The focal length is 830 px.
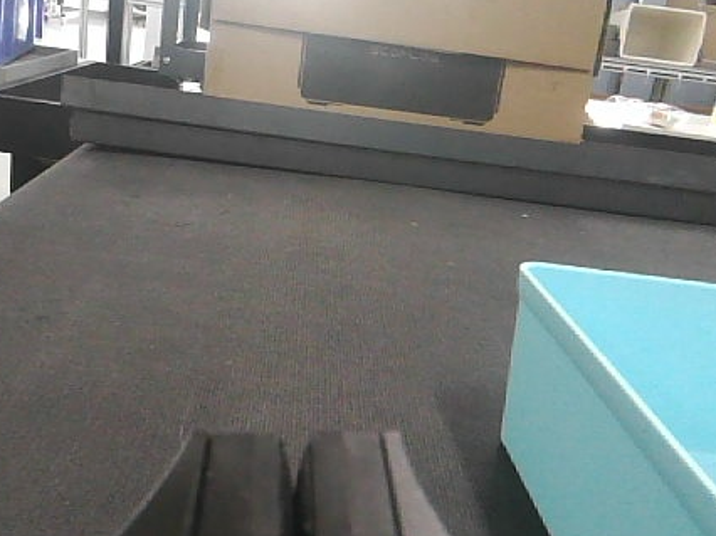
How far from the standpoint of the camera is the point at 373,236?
0.790 metres

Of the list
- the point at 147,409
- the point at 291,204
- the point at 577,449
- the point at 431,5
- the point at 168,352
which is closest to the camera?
the point at 577,449

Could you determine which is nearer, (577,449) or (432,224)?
(577,449)

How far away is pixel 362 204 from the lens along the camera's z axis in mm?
890

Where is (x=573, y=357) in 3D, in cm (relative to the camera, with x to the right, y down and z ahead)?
(9.1, 3.8, 36.5)

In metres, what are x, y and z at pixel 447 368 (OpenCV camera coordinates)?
(0.057, 0.065, 0.542)

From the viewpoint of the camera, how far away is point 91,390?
445mm

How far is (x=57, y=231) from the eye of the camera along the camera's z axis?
2.239 feet

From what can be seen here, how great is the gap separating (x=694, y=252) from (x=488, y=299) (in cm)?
33.3

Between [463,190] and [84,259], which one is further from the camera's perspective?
[463,190]

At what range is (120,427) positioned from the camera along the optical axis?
0.415 meters

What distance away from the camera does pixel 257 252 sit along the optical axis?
695mm

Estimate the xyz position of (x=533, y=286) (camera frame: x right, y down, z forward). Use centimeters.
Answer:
(8.5, 0.9, 41.5)

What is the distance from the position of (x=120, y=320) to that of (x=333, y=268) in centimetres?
21.1

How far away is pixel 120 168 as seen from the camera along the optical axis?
35.17 inches

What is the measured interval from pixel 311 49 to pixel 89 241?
403 mm

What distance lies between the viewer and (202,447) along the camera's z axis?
0.327ft

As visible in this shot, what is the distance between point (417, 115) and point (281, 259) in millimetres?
369

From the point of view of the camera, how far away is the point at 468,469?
43.3 cm

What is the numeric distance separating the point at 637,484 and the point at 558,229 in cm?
62.5

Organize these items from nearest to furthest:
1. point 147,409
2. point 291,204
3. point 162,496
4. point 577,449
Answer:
1. point 162,496
2. point 577,449
3. point 147,409
4. point 291,204

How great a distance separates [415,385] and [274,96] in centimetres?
54.2
